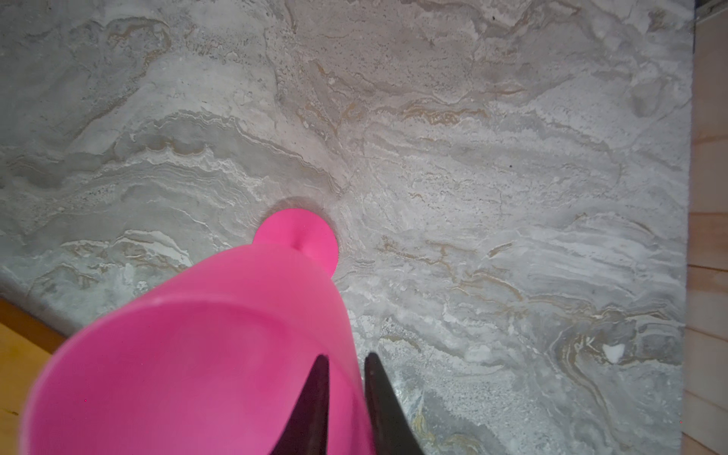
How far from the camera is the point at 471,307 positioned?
23.5 centimetres

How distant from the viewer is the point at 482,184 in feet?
0.751

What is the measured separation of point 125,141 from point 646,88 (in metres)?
0.464

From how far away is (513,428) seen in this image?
242 mm

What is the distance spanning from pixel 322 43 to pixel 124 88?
17.5 cm

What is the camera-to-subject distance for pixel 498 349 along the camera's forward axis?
0.780ft

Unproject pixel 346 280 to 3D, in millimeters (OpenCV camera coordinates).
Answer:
(0, 48, 231)

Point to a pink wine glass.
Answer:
(196, 354)

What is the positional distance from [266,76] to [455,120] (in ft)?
0.557

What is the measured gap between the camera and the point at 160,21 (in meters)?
0.216

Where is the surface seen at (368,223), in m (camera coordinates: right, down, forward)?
(0.020, 0.001, 0.229)

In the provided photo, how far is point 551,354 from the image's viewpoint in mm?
239

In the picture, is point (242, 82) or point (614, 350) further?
point (614, 350)

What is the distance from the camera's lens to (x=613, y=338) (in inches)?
9.44

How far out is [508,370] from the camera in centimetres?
23.9

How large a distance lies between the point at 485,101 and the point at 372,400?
244 mm
